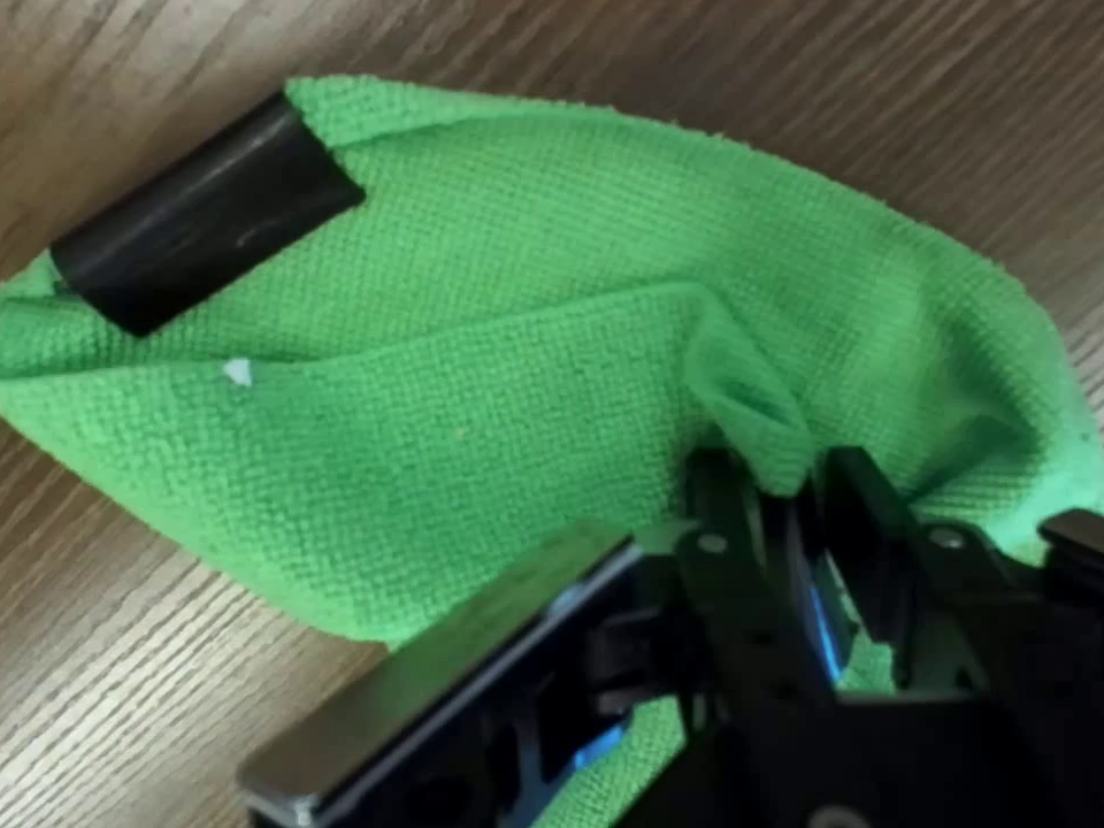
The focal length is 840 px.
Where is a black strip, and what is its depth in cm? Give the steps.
Location: (253, 191)
Edge pixels: (88, 302), (323, 144)
Apparent size = √((323 - 88)² + (302 - 144)²) = 283 px
Actual size ≈ 5.0 cm
Distance from the camera = focal length × actual size / apparent size = 840 × 5.0 / 283 = 14.8 cm
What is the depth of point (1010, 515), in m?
0.158
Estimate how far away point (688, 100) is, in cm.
16.6
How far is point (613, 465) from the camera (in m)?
0.169
